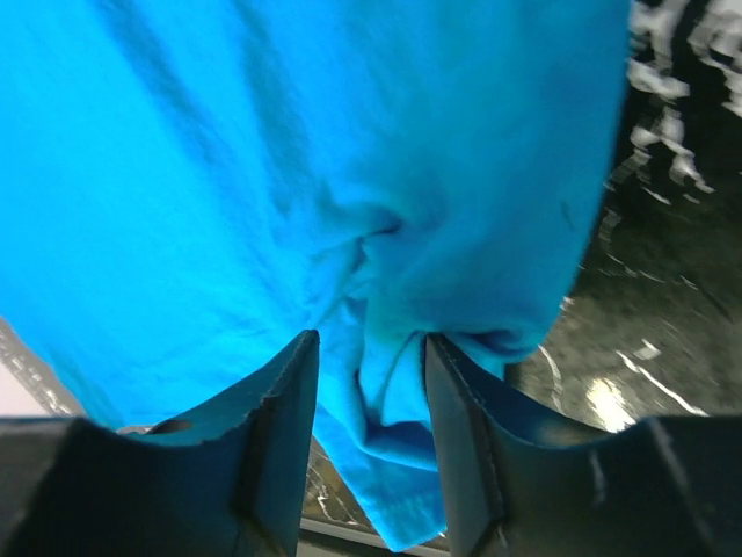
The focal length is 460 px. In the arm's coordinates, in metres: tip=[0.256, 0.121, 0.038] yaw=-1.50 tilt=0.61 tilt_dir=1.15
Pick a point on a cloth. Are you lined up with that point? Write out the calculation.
Cloth: pixel (235, 174)
Spot straight below the gripper: (386, 325)
Gap right in the picture ≈ -0.076 m
Gap up in the picture ≈ 0.035 m
Picture right, in the arm's axes = (cos(yaw), sin(yaw)) = (cos(-1.50), sin(-1.50)) = (0.071, -0.997)
Picture up, in the arm's axes = (-sin(yaw), cos(yaw)) = (0.997, 0.071)
Move = gap right × picture right + gap up × picture up = -0.076 × (0.071, -0.997) + 0.035 × (0.997, 0.071) = (0.029, 0.078) m
New position = tip + move = (0.256, 0.121) + (0.029, 0.078) = (0.285, 0.199) m
Length of the move = √(0.029² + 0.078²) = 0.083 m
Lined up (within 0.02 m)? 0.083 ≥ 0.02, so no
